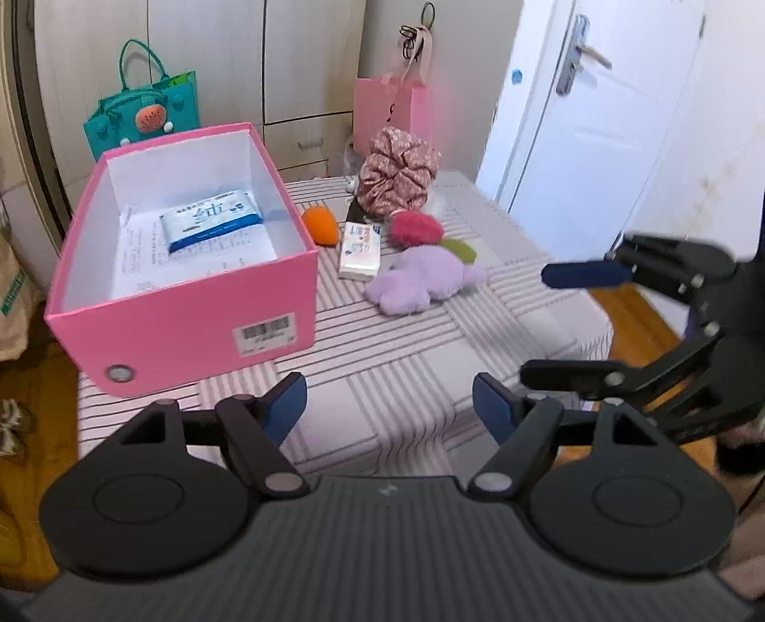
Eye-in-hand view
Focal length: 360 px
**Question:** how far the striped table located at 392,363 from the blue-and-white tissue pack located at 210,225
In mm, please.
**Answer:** Approximately 268 millimeters

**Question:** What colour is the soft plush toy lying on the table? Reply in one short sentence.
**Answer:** The plush toy is light purple.

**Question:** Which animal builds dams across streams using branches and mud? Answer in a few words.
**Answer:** The beaver

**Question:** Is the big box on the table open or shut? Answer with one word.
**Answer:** Open

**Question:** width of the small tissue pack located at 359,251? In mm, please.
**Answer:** Approximately 44 millimeters

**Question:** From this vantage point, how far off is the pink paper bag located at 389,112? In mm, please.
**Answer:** Approximately 913 millimeters

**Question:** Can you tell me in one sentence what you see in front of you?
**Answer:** I see a table with a striped cloth holding a pink box with a blue-and-white pack inside, next to a plush toy, a scrunched patterned fabric item and a few other small things, with bags, cupboards and a white door behind.

